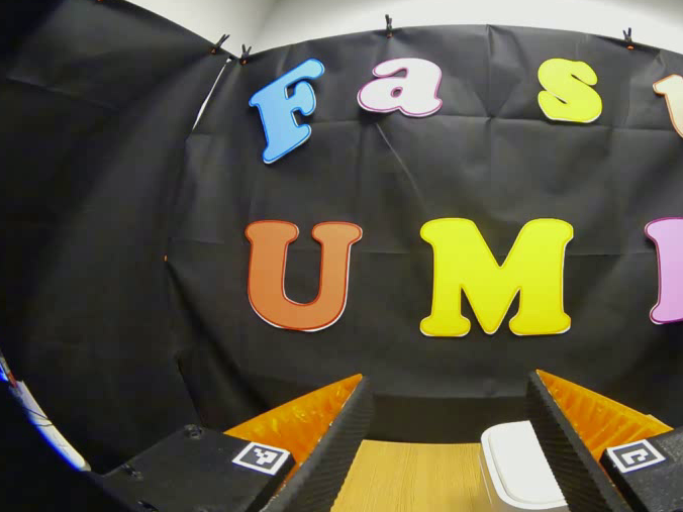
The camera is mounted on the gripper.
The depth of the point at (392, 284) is 70.9 centimeters.
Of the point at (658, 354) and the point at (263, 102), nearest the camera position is the point at (658, 354).
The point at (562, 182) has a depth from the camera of 60.2 centimeters.
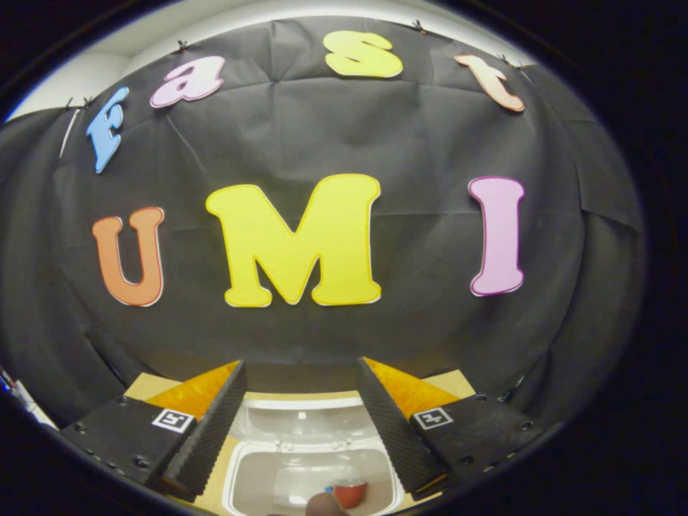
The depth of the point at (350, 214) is 43.7 centimeters.
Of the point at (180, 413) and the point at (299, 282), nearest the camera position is the point at (180, 413).
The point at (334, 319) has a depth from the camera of 48.3 centimeters.
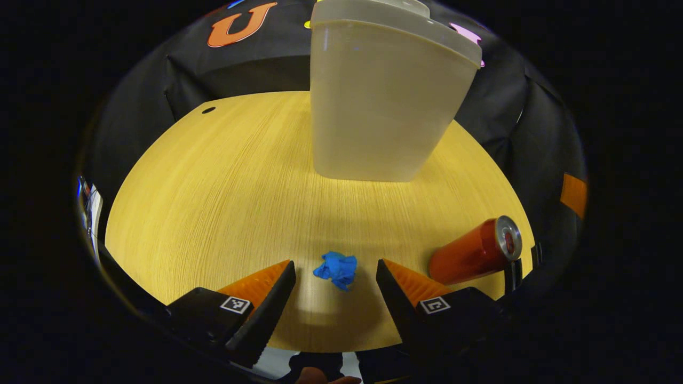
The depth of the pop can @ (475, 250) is 11.2 centimeters.
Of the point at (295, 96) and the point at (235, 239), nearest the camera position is the point at (235, 239).
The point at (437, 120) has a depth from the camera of 15.9 centimeters.
